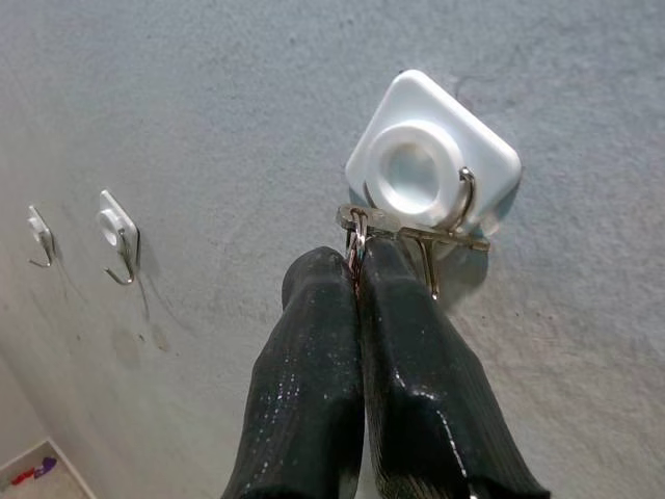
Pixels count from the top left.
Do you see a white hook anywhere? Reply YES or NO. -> YES
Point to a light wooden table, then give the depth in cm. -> not found
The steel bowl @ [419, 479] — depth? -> steel bowl not found
